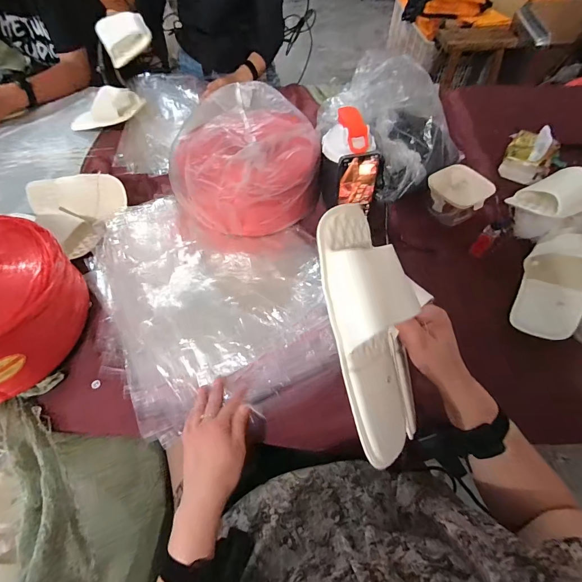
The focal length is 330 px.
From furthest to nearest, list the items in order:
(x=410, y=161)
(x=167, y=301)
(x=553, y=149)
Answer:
1. (x=553, y=149)
2. (x=410, y=161)
3. (x=167, y=301)

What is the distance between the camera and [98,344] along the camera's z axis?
55.0 centimetres

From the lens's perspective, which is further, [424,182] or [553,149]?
[553,149]

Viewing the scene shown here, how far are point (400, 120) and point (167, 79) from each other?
746 mm

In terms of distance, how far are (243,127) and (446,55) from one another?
2.168m

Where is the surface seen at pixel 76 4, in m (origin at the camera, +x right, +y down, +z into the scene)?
(-0.729, -0.974, 1.129)

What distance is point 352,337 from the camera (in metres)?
0.321

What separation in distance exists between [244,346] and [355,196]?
361mm

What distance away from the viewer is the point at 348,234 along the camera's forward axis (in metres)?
0.356

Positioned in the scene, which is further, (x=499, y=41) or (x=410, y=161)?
(x=499, y=41)

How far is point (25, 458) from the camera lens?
0.477 metres

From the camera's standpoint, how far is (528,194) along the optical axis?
70.2 cm

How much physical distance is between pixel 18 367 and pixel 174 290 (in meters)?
0.245

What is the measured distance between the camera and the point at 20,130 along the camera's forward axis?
0.940 metres

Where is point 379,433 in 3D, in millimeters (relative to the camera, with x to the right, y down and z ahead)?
(89, 144, 334)

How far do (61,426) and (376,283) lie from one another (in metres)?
0.524

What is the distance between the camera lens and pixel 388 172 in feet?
2.345

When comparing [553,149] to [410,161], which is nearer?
[410,161]

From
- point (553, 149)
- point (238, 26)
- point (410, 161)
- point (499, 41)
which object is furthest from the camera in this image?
point (499, 41)

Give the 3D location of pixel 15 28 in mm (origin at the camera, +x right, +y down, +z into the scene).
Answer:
(-931, -885, 1122)

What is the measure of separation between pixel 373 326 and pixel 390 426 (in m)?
0.118

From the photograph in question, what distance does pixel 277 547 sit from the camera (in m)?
0.419

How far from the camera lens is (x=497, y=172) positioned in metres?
0.865
